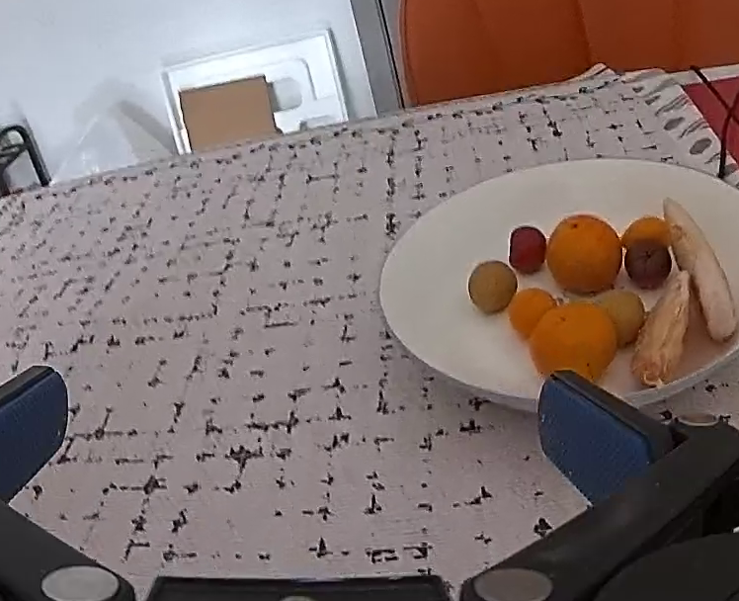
* **pixel (544, 514) camera distance (cm):** 27.9
* **farther one between the patterned tablecloth at (239, 297) and the white bowl at (437, 297):** patterned tablecloth
* **camera depth of pixel (35, 179) (cm):** 200.6
